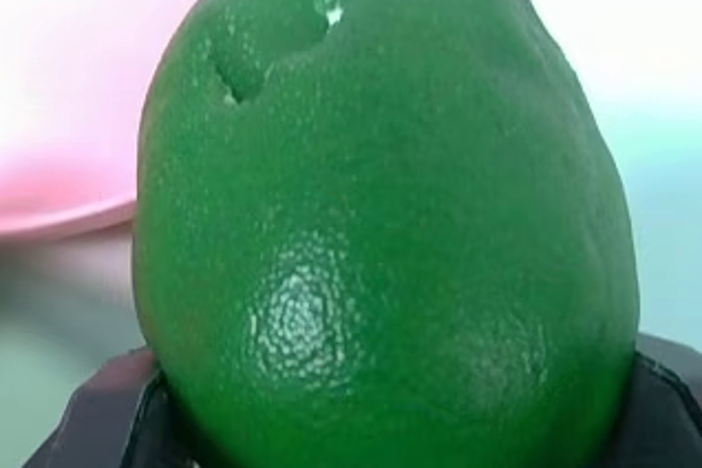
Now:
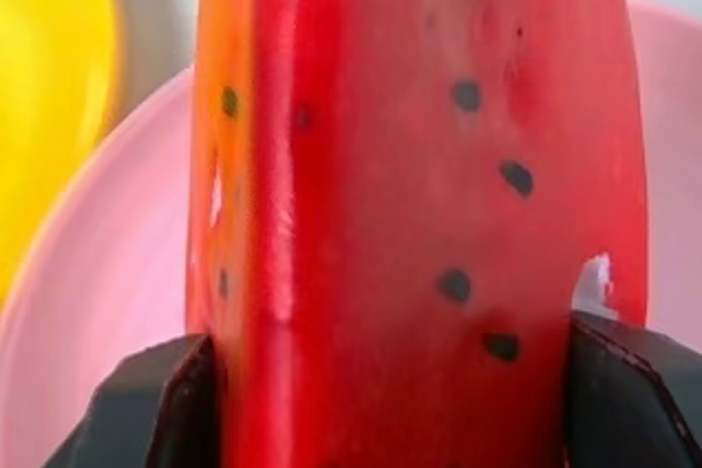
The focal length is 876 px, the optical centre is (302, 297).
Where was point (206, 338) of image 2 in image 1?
on the gripper
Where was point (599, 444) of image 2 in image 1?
on the gripper
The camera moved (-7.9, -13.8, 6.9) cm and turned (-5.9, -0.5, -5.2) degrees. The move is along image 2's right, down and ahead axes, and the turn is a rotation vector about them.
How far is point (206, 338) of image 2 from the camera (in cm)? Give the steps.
In image 1: it moves with the camera, so can't triangulate
Depth by eye ≈ 8.9 cm
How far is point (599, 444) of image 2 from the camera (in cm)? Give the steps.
In image 1: it moves with the camera, so can't triangulate
Depth by eye ≈ 8.5 cm
